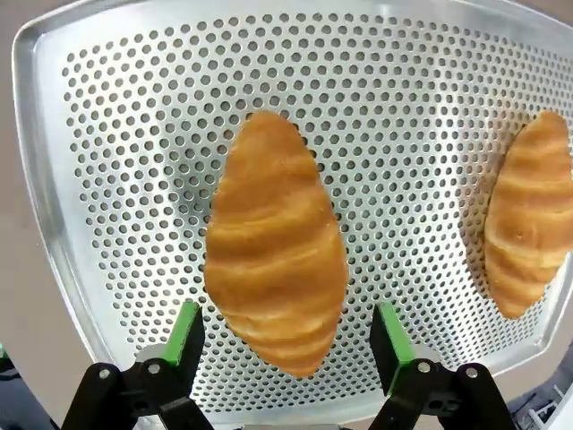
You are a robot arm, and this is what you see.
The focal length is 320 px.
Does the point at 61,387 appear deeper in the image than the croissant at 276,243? yes
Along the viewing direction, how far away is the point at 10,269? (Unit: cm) 16.2
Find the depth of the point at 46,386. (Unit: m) 0.201
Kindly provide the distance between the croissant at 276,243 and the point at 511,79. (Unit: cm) 17.9
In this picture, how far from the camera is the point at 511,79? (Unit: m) 0.156
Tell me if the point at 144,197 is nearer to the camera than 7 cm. no
